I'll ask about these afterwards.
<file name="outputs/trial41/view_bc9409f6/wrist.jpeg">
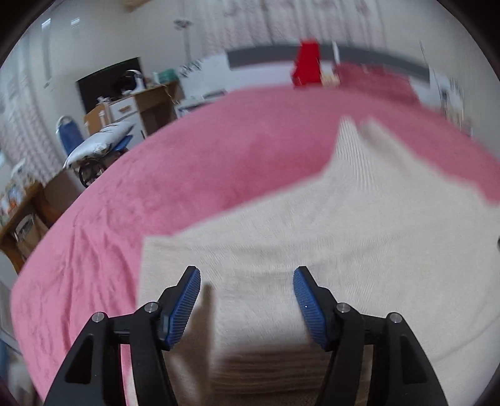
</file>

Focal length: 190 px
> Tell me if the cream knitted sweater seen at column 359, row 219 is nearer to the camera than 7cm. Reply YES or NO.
NO
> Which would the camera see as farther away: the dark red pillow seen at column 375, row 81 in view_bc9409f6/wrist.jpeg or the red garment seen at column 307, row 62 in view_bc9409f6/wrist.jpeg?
The red garment lies farther out.
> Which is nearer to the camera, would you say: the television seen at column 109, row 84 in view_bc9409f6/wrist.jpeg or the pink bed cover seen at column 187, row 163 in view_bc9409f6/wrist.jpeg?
Pretty sure it's the pink bed cover.
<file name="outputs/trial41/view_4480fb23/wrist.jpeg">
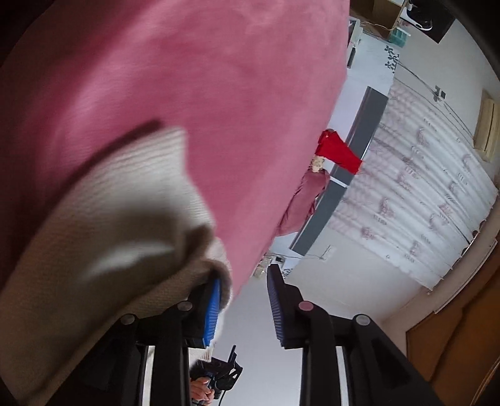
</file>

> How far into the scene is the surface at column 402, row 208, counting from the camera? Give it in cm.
The camera is 146.6cm from the surface at column 402, row 208.
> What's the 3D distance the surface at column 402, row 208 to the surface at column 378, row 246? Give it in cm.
I get 49.9cm.
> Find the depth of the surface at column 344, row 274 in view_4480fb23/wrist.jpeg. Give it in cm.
It's about 204.2cm away.
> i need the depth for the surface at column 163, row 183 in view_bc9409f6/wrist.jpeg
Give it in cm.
It's roughly 27.2cm from the lens.
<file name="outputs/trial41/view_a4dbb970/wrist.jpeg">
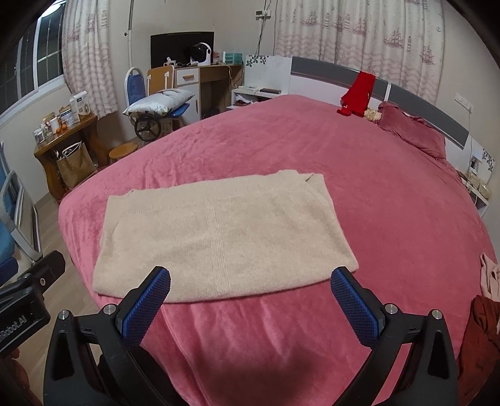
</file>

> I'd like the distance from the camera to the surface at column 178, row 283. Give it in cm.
27.4cm.
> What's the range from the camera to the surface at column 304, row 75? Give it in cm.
It's roughly 152.0cm from the lens.
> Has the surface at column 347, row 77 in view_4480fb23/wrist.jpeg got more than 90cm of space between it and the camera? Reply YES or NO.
YES
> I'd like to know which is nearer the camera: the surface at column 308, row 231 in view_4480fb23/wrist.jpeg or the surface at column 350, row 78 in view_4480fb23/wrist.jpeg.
The surface at column 350, row 78 in view_4480fb23/wrist.jpeg is the nearer one.
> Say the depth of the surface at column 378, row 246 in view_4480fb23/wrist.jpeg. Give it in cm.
Looks like 172.7cm.
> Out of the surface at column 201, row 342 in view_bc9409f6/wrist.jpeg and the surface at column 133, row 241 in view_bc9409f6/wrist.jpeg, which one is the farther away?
The surface at column 133, row 241 in view_bc9409f6/wrist.jpeg is the farther one.
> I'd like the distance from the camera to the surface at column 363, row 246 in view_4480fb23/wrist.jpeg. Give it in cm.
Its depth is about 180.7cm.
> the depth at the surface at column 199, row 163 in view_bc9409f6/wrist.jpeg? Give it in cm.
It's 29.5cm away.
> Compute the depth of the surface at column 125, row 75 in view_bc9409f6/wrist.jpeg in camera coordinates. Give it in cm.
It's 121.1cm away.
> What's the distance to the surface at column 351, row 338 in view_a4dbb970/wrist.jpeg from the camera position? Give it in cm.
Estimated at 22.1cm.
